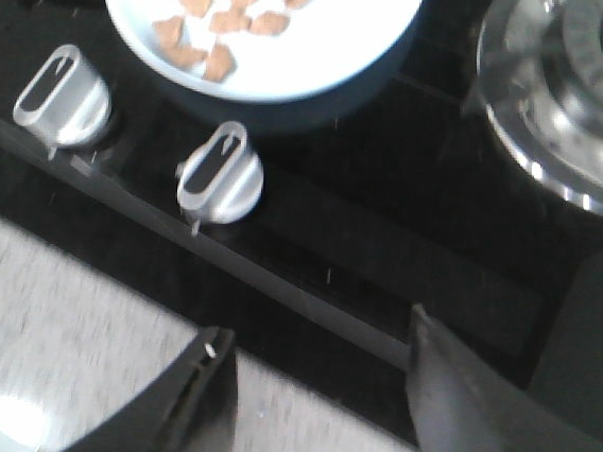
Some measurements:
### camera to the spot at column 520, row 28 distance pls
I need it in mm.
Maybe 288 mm.

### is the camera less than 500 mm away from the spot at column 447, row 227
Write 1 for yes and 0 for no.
1

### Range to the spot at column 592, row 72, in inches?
Maybe 10.1 in.

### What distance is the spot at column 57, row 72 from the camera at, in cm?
It's 27.1 cm away.

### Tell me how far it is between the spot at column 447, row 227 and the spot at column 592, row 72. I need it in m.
About 0.103 m.

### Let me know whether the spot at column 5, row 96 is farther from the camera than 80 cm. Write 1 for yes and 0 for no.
0

